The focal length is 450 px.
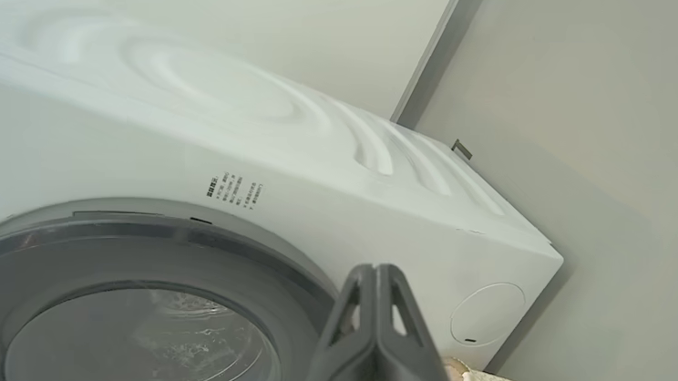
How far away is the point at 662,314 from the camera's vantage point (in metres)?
0.452

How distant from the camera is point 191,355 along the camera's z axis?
0.550 metres

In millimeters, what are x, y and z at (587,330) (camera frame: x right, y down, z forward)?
(315, 174, 531)

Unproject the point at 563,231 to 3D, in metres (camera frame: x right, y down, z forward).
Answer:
(0.330, 0.058, 0.643)

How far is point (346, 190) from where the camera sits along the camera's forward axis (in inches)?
17.37

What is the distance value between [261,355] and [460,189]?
13.77 inches

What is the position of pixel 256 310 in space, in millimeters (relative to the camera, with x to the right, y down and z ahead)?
(-85, 120, 445)

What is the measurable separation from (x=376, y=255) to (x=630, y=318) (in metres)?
0.311

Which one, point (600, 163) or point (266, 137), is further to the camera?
point (600, 163)

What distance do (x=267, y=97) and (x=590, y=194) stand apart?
46.3 centimetres

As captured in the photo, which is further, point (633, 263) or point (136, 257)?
point (633, 263)

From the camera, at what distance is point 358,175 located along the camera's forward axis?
19.08 inches

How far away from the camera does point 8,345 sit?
0.432m

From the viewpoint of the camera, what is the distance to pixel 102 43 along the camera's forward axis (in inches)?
20.01

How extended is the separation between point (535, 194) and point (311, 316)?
0.471 metres

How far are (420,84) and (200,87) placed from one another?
0.639 m

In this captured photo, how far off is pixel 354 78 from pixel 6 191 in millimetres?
732

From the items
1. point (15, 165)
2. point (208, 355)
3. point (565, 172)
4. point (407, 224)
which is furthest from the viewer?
point (565, 172)

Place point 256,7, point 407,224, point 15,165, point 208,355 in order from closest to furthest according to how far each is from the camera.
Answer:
point 15,165 → point 407,224 → point 208,355 → point 256,7

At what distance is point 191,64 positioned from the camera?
0.576 meters

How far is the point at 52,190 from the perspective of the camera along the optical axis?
1.303 feet

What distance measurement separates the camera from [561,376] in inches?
20.97

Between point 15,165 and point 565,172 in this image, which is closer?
point 15,165
